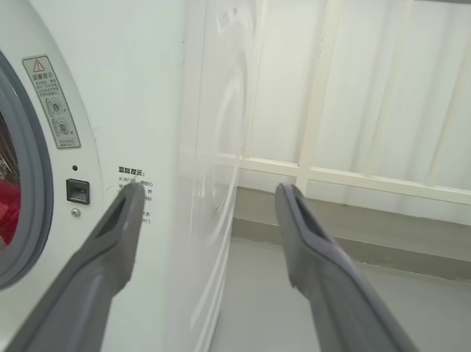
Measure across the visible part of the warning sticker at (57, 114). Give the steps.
Real span ~ 8.3 cm
Endpoints: (34, 56), (71, 148)
Span in the image = sqrt((71 - 34)**2 + (148 - 56)**2) = 99 px
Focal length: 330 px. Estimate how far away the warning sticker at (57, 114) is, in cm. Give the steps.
Depth = focal length * real span / span in the image = 330 * 8.3 / 99 = 27.7 cm
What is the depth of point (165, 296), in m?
0.28
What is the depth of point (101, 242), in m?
0.08
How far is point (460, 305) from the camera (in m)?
0.88
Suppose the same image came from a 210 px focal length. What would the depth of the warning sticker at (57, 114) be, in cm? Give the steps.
Depth = focal length * real span / span in the image = 210 * 8.3 / 99 = 17.6 cm
